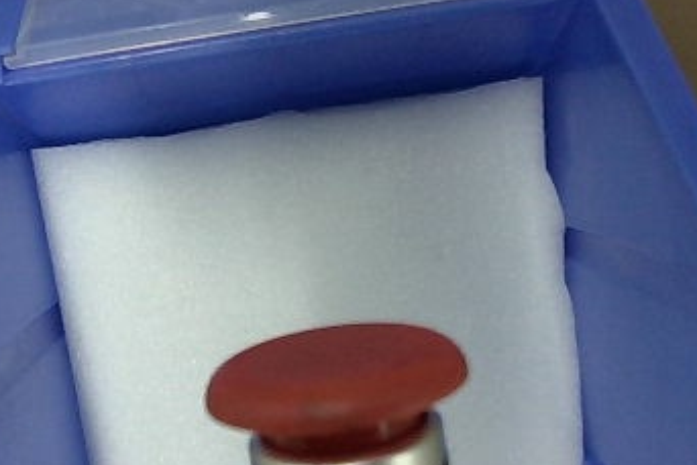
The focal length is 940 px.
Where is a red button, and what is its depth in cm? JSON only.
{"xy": [345, 390], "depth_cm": 14.9}
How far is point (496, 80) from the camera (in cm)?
30.9
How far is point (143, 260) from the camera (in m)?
0.31
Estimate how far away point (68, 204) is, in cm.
30.9
